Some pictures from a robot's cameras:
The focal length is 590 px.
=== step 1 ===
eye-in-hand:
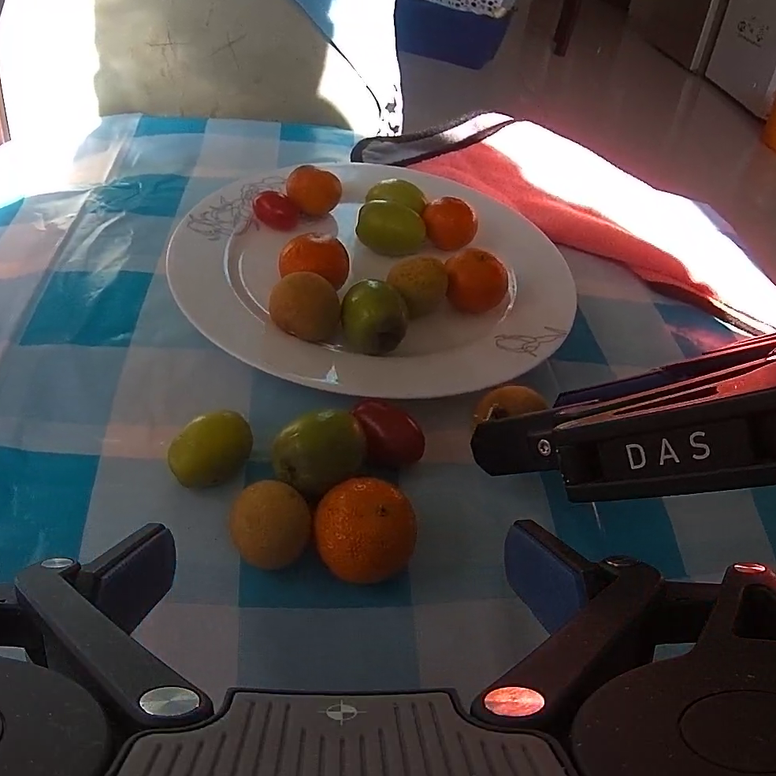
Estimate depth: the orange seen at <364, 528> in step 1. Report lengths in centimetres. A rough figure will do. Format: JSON {"answer_cm": 17}
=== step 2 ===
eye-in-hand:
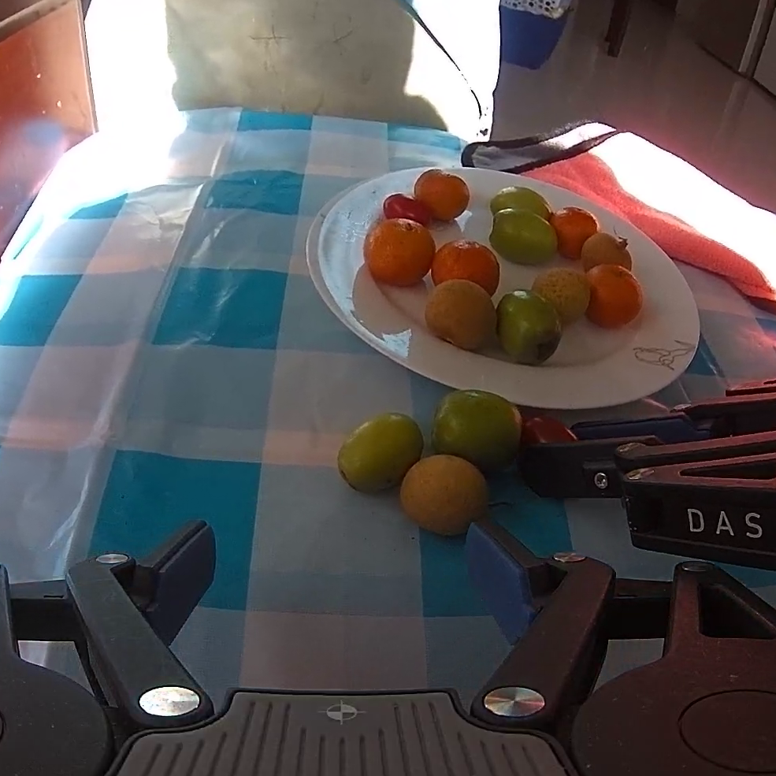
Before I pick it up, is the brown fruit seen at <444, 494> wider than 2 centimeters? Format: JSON {"answer": true}
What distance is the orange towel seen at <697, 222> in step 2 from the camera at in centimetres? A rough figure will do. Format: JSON {"answer_cm": 32}
